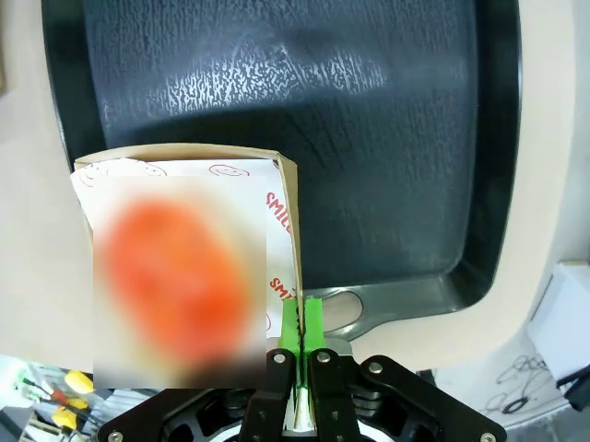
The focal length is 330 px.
Relative to the camera, the point at column 348, row 252 sits at a depth of 236 mm.
In this photo, of the point at column 84, row 133 and the point at column 52, row 316, the more distant one is the point at column 52, row 316.
The distance between the lens and the point at column 313, row 43 is 171 mm.
From where the picture was taken, the point at column 452, row 150 is about 199 mm away.
In the real scene, the point at column 52, row 316 and the point at column 84, row 133 are separated by 224 mm, point to point.
The point at column 172, row 19 has a depth from the camera of 161 mm.
The Euclidean distance from the point at column 348, row 252 to the point at column 172, row 19 measures 193 mm.
The range from the camera to the point at column 336, row 15 is 162 mm.
